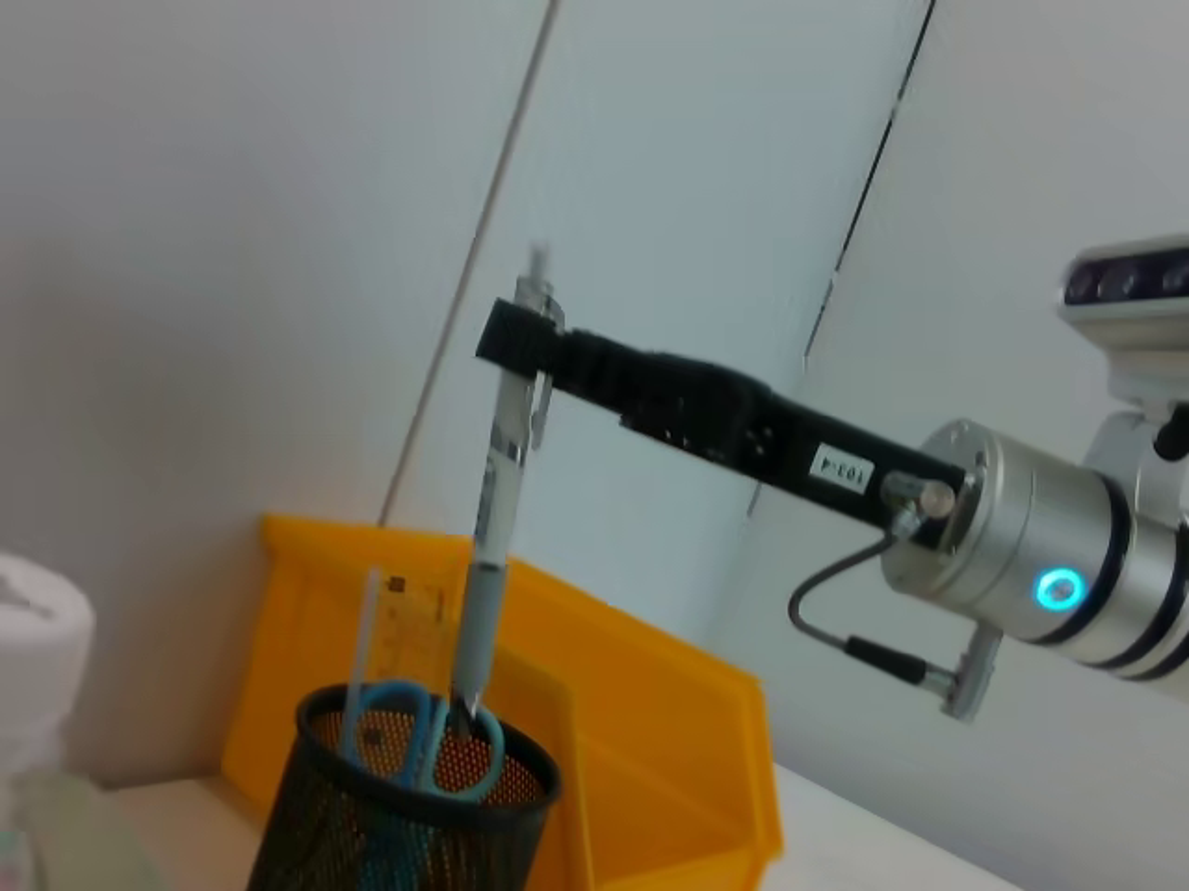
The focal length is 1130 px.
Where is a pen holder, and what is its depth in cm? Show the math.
Pixel: (348, 830)
Edges: (281, 785), (536, 844)
Span in pixels = √((536 − 281)² + (844 − 785)²) = 262 px
True span ≈ 7.4 cm
Depth = focal length × true span ÷ span in pixels = 1130 × 7.4 ÷ 262 = 31.9 cm
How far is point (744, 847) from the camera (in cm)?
45.8
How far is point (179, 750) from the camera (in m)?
0.494
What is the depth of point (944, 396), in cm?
80.4
